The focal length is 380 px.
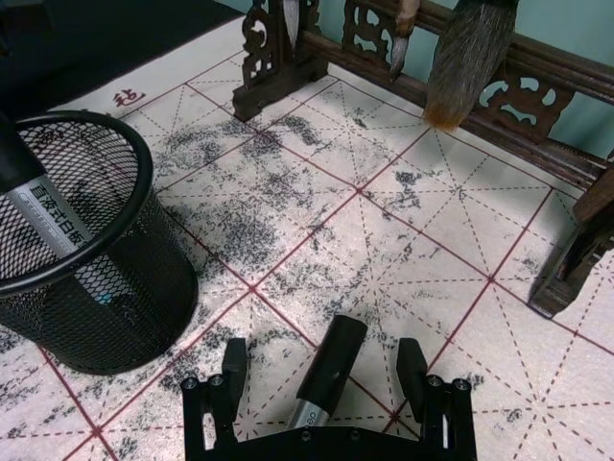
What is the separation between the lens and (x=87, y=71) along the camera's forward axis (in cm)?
34.8

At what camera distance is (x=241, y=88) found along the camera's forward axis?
11.67 inches

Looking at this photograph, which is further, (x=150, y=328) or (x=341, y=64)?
(x=341, y=64)

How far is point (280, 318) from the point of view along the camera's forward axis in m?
0.209

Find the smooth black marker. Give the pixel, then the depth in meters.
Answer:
(336,340), 0.185 meters

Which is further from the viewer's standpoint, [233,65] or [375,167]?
[233,65]

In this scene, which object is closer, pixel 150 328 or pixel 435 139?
pixel 150 328

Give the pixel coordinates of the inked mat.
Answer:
(432, 241)

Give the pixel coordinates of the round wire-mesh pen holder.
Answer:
(135, 299)

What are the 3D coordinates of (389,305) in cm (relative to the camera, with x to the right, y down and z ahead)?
(4.8, 4.2, 21.3)

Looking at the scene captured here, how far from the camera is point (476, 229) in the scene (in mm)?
244

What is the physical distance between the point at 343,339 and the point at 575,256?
0.134 m

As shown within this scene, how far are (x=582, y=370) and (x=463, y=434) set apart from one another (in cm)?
12.1

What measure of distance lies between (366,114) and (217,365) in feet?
0.742

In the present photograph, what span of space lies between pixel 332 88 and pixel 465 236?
178 mm

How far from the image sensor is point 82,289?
0.438ft

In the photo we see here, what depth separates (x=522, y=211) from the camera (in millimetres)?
253

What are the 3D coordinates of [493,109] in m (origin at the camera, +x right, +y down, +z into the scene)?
(0.106, -0.068, 0.210)

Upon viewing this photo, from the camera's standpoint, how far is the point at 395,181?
268mm

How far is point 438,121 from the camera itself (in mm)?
211
